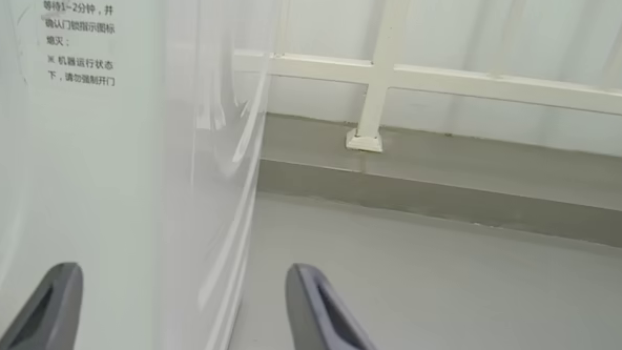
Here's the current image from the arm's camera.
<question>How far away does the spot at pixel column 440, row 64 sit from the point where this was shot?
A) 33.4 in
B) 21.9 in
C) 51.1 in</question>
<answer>C</answer>
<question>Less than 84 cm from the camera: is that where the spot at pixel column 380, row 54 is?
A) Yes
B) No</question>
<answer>B</answer>
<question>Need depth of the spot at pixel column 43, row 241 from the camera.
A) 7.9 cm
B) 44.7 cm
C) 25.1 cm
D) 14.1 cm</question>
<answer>C</answer>
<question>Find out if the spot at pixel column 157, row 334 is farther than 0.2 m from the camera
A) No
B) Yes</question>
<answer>B</answer>
